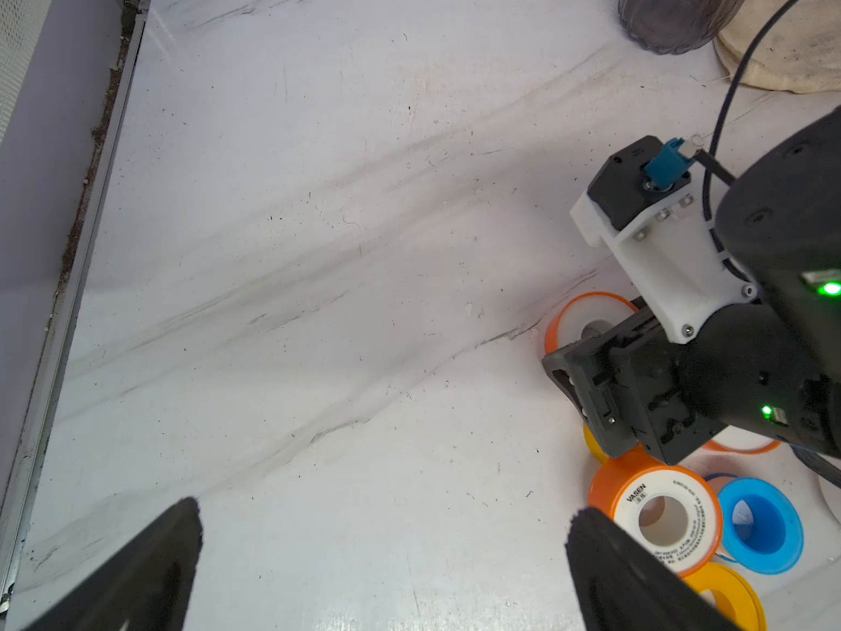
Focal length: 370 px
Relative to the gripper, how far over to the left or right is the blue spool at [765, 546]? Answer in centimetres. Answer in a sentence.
The lateral move that lines the hand up with the blue spool at [765, 546] is 24.5 centimetres right.
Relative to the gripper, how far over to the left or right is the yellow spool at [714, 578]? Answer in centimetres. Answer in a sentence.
The lateral move that lines the hand up with the yellow spool at [714, 578] is 20.7 centimetres right.
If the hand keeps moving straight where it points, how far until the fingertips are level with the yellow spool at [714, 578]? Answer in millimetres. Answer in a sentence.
The approach-axis offset between the TCP and the yellow spool at [714, 578] is 79 millimetres.
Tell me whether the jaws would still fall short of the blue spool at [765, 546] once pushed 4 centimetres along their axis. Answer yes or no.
yes
